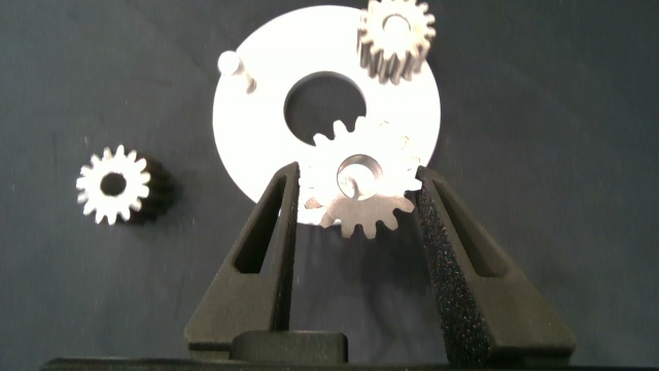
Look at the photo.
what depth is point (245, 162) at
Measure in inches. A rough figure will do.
8
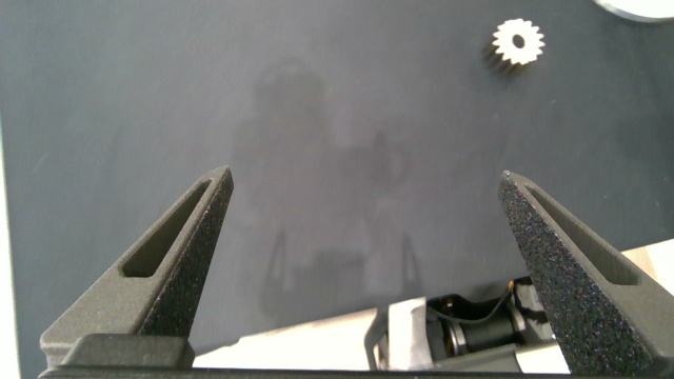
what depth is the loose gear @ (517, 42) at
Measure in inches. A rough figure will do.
12
